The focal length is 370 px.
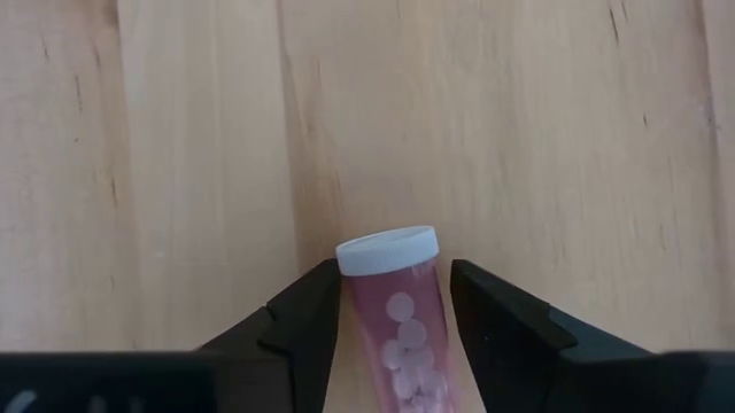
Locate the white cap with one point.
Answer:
(389, 251)

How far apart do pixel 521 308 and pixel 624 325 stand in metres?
0.070

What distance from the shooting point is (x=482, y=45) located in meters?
0.116

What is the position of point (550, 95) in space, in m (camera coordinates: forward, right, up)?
(0.118, 0.058, 0.036)

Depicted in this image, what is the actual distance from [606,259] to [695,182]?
4.0cm

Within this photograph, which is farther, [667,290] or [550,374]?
[667,290]

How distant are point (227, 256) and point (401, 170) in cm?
5.8

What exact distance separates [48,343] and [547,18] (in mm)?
179

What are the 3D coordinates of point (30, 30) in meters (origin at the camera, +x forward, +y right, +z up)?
(0.106, -0.097, 0.051)

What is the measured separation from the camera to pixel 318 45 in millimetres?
112

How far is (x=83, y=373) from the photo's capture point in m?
0.035

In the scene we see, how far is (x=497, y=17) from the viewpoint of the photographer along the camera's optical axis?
117mm

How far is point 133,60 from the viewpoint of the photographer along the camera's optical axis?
0.355 feet

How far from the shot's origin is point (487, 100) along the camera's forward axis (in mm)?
116

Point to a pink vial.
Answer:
(396, 327)

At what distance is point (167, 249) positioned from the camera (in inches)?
4.25

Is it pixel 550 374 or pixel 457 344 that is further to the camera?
pixel 457 344

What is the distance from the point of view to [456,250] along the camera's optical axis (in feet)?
0.375

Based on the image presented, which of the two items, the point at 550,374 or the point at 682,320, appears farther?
the point at 682,320
